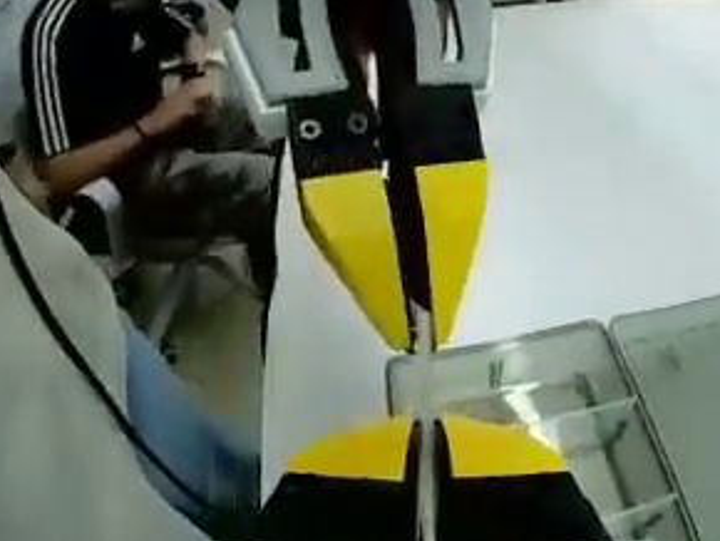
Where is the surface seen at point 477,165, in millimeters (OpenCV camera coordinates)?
(31, -27, 132)

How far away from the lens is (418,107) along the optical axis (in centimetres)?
13.3

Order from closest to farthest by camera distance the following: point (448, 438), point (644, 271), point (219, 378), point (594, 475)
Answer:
point (448, 438) < point (594, 475) < point (644, 271) < point (219, 378)

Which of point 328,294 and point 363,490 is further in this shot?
point 328,294

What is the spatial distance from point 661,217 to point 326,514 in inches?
14.85

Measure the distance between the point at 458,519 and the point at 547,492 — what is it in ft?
0.052

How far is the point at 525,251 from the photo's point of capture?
36.3 cm

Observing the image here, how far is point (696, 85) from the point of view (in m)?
0.486

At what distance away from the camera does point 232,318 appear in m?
1.402

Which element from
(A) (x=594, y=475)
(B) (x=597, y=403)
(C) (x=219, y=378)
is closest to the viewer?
(A) (x=594, y=475)

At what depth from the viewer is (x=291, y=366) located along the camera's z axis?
33.0 cm

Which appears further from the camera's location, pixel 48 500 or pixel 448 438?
pixel 48 500

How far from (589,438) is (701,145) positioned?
0.332 m

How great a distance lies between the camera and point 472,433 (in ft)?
0.352

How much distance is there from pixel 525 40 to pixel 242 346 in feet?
3.339

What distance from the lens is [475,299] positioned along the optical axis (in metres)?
0.342

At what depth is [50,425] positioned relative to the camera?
0.571 ft

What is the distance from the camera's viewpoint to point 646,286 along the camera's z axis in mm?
318

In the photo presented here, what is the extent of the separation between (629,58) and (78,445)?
0.668 meters

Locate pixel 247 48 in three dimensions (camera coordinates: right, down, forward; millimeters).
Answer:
(-31, -58, 129)

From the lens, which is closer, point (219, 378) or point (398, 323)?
point (398, 323)

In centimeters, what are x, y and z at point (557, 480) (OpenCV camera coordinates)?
(3.3, 3.8, 8.3)

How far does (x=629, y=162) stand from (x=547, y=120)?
10.1cm
